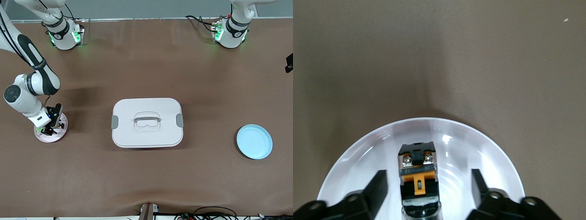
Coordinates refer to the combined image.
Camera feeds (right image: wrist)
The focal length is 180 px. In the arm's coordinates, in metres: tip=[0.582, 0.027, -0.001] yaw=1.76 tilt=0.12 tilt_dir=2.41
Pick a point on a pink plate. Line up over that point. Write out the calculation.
Pink plate: at (485, 150)
Where the gripper would land: (428, 175)
Error right in the image: about 0.053 m
Error up in the image: about 0.021 m
Image right, in the arm's axes = (cos(yaw), sin(yaw)) = (cos(1.76), sin(1.76)) = (-0.188, 0.982)
Image up, in the arm's axes = (-sin(yaw), cos(yaw)) = (-0.982, -0.188)
Move = error right * image right + error up * image up = 0.053 * (-0.188, 0.982) + 0.021 * (-0.982, -0.188) = (-0.031, 0.048) m
Target = tip + move = (0.582, 0.027) + (-0.031, 0.048) = (0.551, 0.075) m
Distance to move = sqrt((-0.031)^2 + 0.048^2) = 0.057 m
Lined up before moving (within 0.02 m)? 0.057 >= 0.02, so no
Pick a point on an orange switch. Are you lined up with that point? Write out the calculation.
Orange switch: at (419, 176)
Where the gripper would land: (428, 175)
Error right in the image: about -0.008 m
Error up in the image: about 0.012 m
Image right, in the arm's axes = (cos(yaw), sin(yaw)) = (cos(1.76), sin(1.76)) = (-0.188, 0.982)
Image up, in the arm's axes = (-sin(yaw), cos(yaw)) = (-0.982, -0.188)
Move = error right * image right + error up * image up = -0.008 * (-0.188, 0.982) + 0.012 * (-0.982, -0.188) = (-0.010, -0.010) m
Target = tip + move = (0.582, 0.027) + (-0.010, -0.010) = (0.572, 0.017) m
Distance to move = sqrt((-0.010)^2 + (-0.010)^2) = 0.014 m
Lined up (within 0.02 m)? 0.014 < 0.02, so yes
